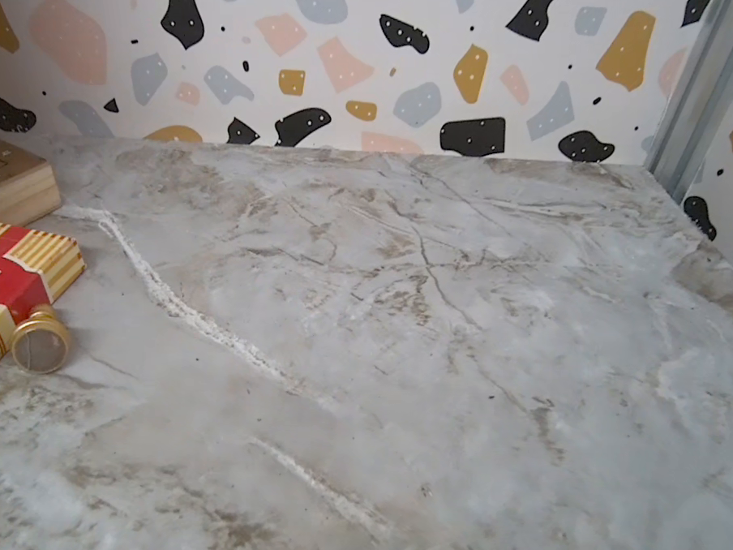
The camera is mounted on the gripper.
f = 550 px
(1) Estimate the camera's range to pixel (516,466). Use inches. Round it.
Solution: 9 inches
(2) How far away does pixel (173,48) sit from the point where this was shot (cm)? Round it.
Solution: 44 centimeters
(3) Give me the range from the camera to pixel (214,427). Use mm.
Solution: 229 millimeters
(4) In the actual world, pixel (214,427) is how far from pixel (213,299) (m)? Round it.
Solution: 0.08 meters
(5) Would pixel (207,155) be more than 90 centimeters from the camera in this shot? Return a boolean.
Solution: false
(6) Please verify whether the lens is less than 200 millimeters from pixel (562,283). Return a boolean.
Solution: false
